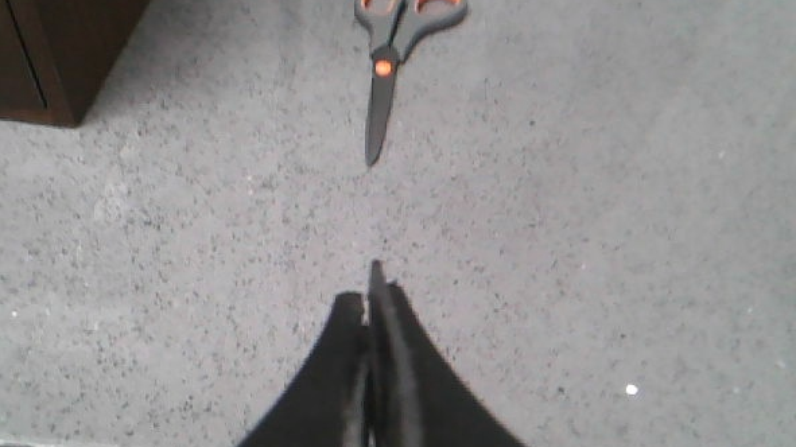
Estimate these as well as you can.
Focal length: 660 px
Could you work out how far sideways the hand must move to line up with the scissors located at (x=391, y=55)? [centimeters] right 1.4
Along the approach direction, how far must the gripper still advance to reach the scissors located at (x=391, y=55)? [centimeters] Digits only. 33.1
